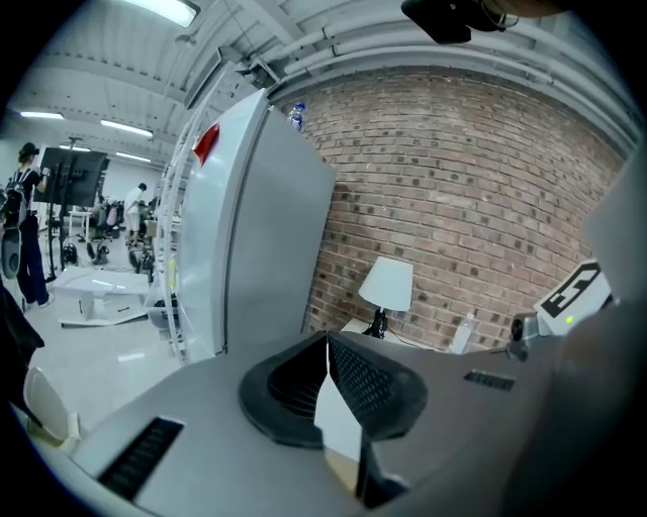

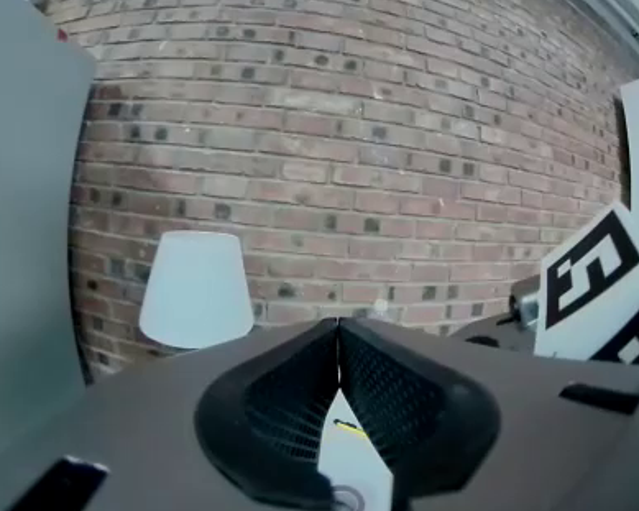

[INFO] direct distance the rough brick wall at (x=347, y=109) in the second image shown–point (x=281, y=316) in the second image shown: 0.54m.
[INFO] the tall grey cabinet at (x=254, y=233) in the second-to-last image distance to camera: 0.45m.
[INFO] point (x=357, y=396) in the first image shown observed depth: 0.07m.
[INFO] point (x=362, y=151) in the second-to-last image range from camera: 0.76m.
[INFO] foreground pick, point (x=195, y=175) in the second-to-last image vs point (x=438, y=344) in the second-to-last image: Point (x=195, y=175) in the second-to-last image.
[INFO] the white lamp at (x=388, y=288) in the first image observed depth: 0.52m.
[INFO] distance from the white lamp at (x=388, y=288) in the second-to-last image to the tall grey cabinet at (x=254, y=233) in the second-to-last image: 0.49m.
